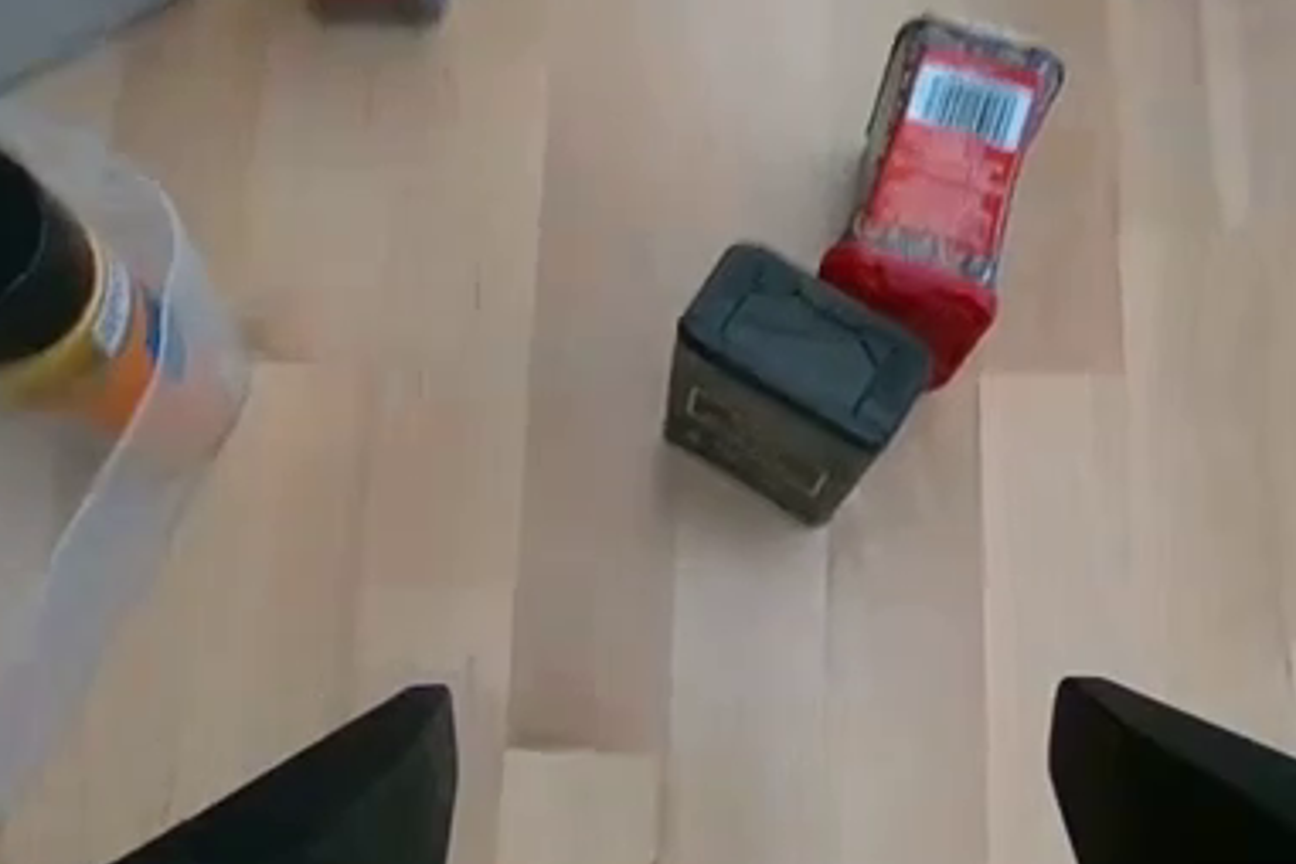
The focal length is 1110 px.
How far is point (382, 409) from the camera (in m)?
0.342
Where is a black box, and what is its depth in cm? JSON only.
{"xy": [797, 365], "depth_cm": 26.2}
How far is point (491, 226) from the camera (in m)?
0.356
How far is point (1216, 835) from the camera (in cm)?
8.0
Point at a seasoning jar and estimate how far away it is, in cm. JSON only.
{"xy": [971, 76], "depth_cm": 29.4}
